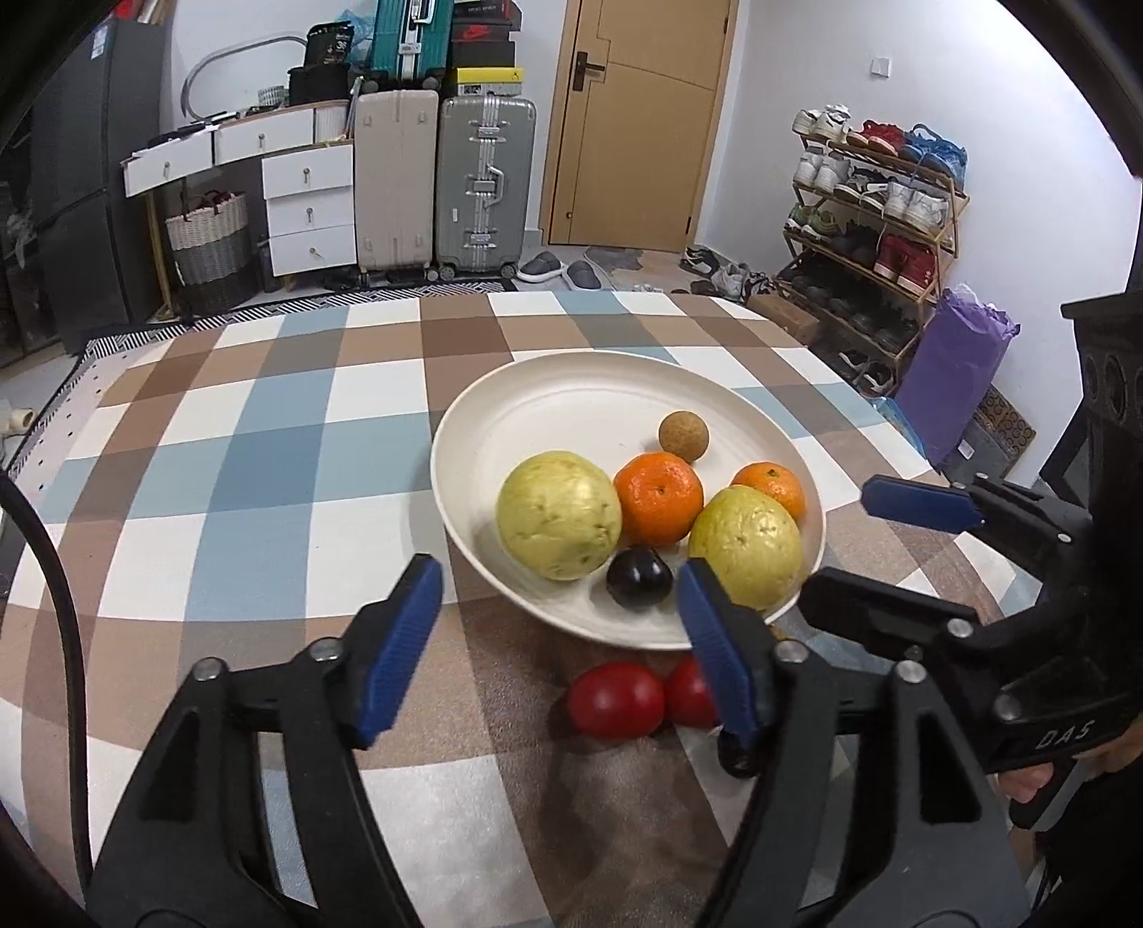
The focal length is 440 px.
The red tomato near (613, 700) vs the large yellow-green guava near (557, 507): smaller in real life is the red tomato.
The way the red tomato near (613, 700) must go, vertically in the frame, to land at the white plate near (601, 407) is up.
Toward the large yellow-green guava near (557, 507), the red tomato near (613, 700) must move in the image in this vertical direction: up.
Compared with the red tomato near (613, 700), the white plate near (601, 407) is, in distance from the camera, farther.
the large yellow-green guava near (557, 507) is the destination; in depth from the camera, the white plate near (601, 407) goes closer
